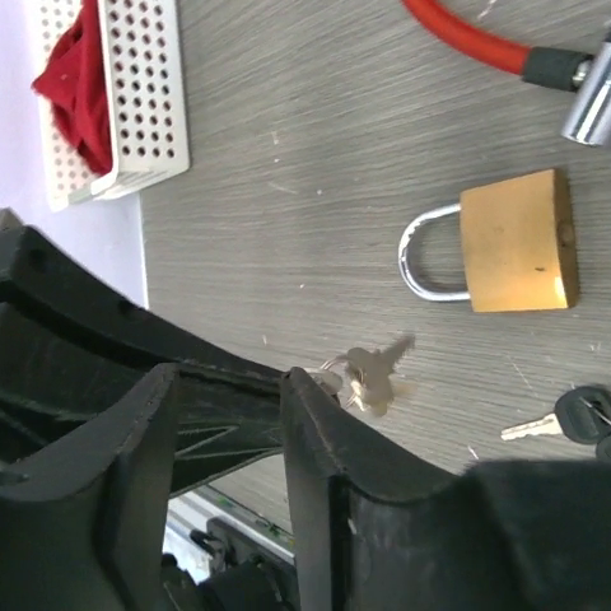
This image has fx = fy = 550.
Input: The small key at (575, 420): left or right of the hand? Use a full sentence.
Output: To line up with the small key at (575, 420), the gripper must shift right.
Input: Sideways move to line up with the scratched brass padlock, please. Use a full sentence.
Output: Measured left/right from the fingertips, the scratched brass padlock sits 5.5 in to the right.
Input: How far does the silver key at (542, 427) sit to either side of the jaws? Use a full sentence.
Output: Centering the tool tip on the silver key at (542, 427) calls for a sideways translation of 6.4 in to the right.
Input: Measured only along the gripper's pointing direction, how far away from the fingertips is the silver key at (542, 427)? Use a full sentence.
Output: Ignoring sideways offset, the silver key at (542, 427) is ahead of the fingertips along the gripper's axis by 2.2 in.
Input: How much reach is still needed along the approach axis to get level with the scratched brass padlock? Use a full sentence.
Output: The approach depth from the fingertips to the scratched brass padlock is about 4.9 in.
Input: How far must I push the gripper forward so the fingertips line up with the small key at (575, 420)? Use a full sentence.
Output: The fingertips would come level with the small key at (575, 420) after a forward move of 1.9 in.
